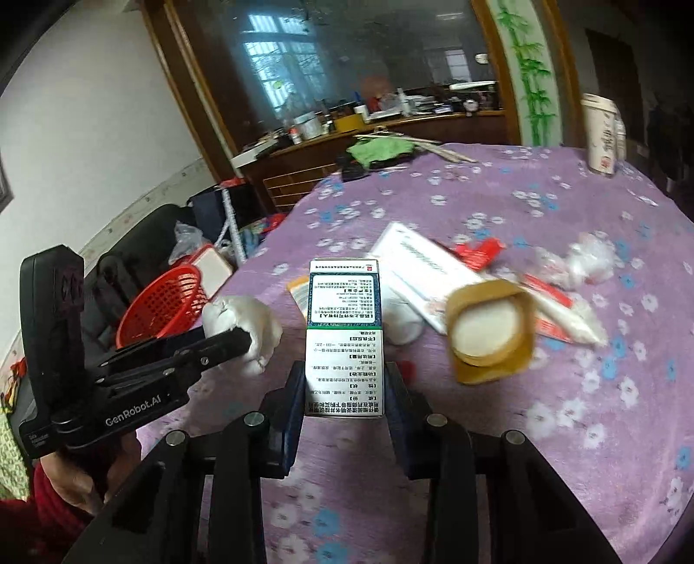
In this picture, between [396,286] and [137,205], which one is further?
[137,205]

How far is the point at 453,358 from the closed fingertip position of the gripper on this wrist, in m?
0.097

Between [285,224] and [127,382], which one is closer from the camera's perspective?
[127,382]

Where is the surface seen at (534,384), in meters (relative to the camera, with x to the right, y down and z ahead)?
(0.145, 0.064, 0.154)

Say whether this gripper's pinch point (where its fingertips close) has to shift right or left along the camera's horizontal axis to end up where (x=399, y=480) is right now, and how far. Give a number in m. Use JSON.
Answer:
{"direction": "right", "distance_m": 0.037}

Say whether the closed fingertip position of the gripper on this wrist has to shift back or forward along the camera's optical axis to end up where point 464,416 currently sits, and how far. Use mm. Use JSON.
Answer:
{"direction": "forward", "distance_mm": 32}

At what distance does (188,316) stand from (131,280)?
653mm

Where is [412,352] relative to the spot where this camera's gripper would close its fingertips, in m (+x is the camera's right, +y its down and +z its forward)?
(0.058, 0.008, 0.088)

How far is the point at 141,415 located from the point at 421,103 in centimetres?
101.3

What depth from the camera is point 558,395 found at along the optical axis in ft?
0.456

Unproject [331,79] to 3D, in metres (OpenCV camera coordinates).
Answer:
(-0.045, -0.913, 0.825)

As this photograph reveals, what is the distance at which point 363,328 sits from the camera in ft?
0.398

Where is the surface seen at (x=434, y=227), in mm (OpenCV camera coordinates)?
(128, -99, 344)

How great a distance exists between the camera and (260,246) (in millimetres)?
473

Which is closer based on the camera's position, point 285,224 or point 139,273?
point 285,224

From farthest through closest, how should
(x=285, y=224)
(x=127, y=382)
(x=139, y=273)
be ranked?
(x=139, y=273)
(x=285, y=224)
(x=127, y=382)

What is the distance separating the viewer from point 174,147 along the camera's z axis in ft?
4.056

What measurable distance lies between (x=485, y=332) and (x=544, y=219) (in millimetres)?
254

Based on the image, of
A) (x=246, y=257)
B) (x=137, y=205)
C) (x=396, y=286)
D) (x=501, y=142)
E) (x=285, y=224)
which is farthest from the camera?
(x=137, y=205)

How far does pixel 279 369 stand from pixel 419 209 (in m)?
0.310

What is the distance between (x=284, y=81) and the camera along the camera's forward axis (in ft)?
2.964

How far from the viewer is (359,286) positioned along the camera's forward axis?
0.427 ft

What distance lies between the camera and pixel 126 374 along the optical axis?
0.110 metres

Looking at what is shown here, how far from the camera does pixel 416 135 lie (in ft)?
2.452

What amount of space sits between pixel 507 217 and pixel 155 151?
1.780 meters

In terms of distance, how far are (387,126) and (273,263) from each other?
0.692 m

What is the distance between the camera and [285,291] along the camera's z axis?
1.117ft
